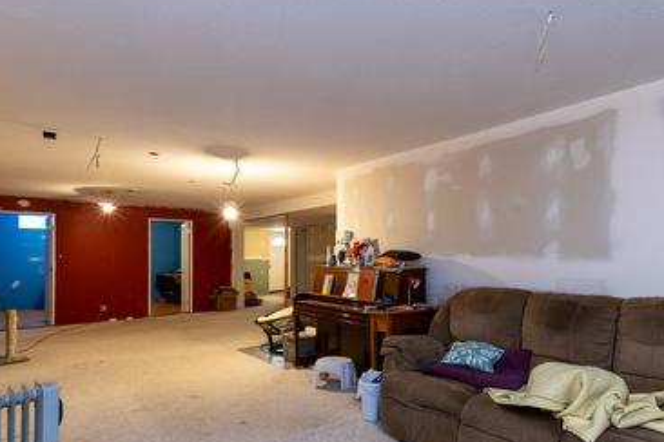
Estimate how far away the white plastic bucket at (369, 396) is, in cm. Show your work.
Edges: (371, 369), (366, 420)
Actual size ~ 38.4 cm
Apparent size = sqrt((371 - 366)**2 + (420 - 369)**2) = 51 px
Focal length ~ 440 px
Depth = focal length * actual size / apparent size = 440 * 38.4 / 51 = 331.3 cm
